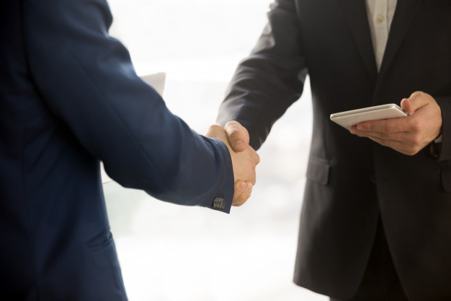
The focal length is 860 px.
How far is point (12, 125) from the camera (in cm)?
138.2
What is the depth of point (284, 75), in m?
2.023
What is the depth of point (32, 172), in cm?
140.5
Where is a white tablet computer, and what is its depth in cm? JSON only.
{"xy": [367, 115], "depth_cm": 163.9}
